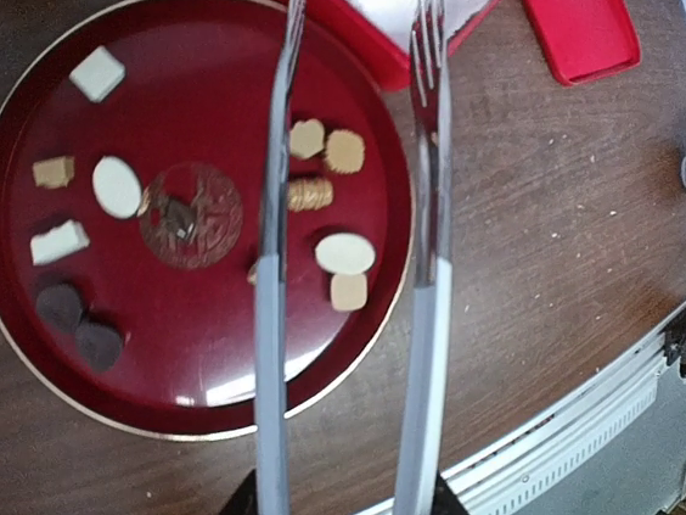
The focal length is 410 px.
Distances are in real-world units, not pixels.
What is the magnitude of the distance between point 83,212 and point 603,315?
51.0 cm

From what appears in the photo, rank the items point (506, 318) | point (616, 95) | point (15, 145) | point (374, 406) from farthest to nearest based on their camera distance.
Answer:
1. point (616, 95)
2. point (506, 318)
3. point (374, 406)
4. point (15, 145)

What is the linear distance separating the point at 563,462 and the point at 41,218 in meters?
0.58

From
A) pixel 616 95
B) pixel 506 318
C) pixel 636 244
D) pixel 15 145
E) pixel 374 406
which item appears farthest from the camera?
pixel 636 244

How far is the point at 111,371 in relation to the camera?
0.25 m

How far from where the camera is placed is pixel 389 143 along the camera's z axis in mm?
279

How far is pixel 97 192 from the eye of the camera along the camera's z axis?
0.22m

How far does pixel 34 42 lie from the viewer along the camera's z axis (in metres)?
0.21

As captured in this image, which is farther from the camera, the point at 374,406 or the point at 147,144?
the point at 374,406

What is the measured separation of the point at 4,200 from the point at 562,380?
53.2 centimetres

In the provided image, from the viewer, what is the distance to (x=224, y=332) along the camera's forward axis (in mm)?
274

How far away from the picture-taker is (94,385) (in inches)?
9.61

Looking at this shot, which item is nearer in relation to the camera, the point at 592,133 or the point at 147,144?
the point at 147,144

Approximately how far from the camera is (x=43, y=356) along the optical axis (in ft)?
0.73

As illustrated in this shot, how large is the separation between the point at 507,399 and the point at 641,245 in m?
0.26

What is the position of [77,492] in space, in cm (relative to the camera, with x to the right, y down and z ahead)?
(-22.0, 19.1, 25.0)

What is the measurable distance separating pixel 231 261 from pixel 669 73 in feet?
2.02

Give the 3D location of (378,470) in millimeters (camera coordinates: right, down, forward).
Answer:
(32, 189, 331)

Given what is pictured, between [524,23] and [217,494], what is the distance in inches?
19.94

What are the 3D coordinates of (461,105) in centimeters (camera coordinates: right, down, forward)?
(9.8, -12.6, 31.4)

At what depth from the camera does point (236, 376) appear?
28.0cm

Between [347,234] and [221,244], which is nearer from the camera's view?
[221,244]

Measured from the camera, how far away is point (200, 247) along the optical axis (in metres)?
0.26
